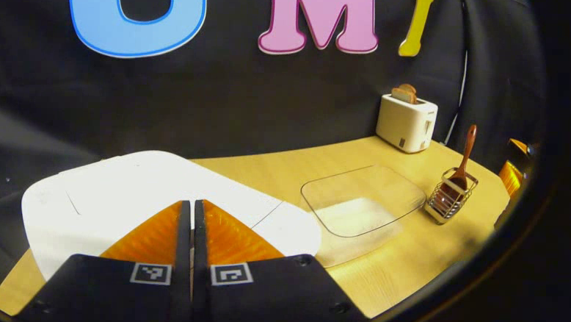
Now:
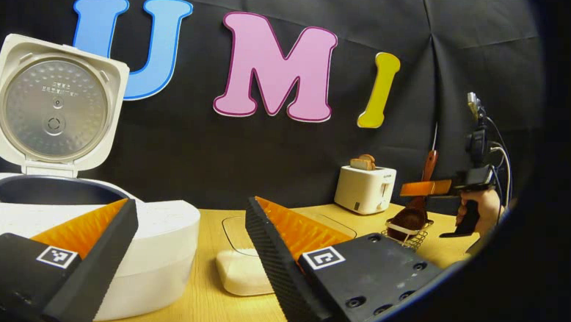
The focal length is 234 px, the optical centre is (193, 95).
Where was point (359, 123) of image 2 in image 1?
[401, 51]
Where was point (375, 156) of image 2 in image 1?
[415, 87]
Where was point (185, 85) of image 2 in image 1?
[221, 26]
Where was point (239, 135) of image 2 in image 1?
[288, 74]
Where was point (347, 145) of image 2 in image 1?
[387, 73]
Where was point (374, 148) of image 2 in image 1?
[412, 77]
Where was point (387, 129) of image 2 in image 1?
[423, 58]
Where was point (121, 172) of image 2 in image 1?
[167, 134]
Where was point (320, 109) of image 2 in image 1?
[368, 39]
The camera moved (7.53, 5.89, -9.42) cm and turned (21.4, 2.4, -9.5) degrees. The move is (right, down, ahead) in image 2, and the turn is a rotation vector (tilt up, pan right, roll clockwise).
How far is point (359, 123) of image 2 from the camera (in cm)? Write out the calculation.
Same point in image 1: (401, 51)
Lens distortion: too large to triangulate
Estimated depth ~ 61.2 cm
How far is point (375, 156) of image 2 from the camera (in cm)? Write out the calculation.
Same point in image 1: (415, 87)
Lens distortion: too large to triangulate
Estimated depth ~ 61.5 cm
